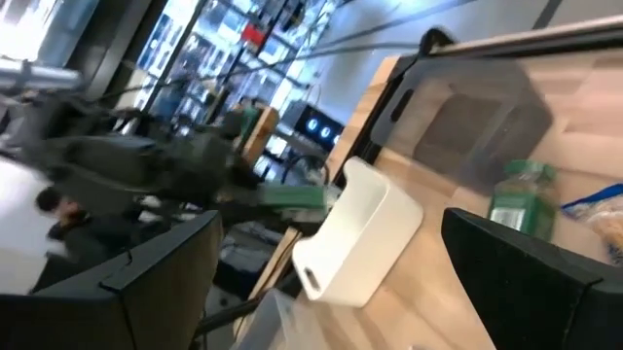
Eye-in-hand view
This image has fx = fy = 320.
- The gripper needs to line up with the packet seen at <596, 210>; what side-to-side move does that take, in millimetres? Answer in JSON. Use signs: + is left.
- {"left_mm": -206}
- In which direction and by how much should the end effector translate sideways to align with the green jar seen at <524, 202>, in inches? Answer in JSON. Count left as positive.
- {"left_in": -7.3}
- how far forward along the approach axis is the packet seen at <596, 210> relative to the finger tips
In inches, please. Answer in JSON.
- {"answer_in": 4.6}
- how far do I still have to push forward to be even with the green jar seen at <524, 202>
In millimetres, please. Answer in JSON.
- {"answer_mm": 164}
